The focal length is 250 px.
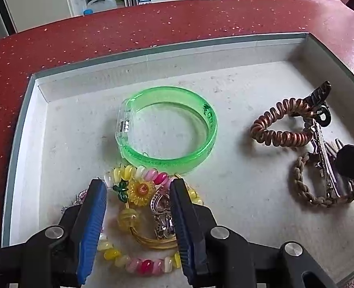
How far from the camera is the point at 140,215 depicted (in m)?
0.141

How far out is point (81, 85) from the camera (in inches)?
8.00

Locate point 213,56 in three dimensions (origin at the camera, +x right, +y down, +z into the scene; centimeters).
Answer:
(3.6, -8.1, 22.0)

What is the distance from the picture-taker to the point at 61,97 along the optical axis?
0.206 meters

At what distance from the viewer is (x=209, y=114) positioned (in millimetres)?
179

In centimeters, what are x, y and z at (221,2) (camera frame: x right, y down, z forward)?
(8.1, -22.6, 35.0)

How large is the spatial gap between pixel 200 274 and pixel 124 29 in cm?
30.2

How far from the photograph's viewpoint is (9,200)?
0.117 metres

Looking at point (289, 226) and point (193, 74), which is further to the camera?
point (193, 74)

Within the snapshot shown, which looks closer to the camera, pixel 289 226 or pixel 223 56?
pixel 289 226

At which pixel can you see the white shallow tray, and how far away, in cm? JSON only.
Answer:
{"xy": [175, 53], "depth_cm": 20.8}

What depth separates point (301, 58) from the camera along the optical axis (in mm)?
247

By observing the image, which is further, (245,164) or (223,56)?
(223,56)

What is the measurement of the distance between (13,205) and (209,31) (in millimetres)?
281

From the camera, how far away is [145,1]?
3.545 feet

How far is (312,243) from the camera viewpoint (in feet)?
0.445

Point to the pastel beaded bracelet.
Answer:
(135, 263)

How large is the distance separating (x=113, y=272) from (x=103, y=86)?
15.6cm

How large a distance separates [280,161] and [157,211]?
9.6cm
